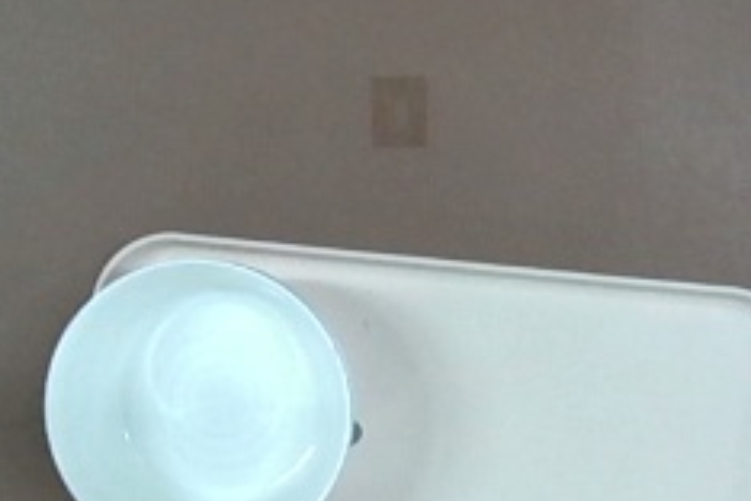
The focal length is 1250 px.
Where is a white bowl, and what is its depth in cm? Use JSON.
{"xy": [197, 390], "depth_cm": 52.4}
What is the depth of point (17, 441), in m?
0.546
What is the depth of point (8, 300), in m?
0.539
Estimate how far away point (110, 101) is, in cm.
53.1
